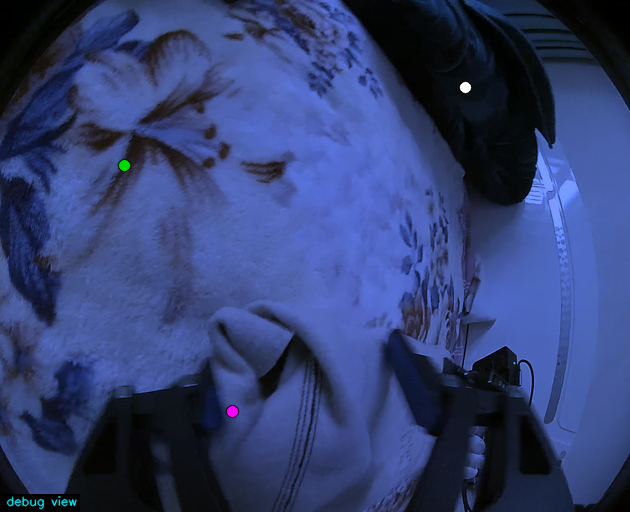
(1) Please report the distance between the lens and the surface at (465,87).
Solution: 25.0 cm
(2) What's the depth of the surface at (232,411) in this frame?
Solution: 7.3 cm
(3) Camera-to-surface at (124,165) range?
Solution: 6.3 cm
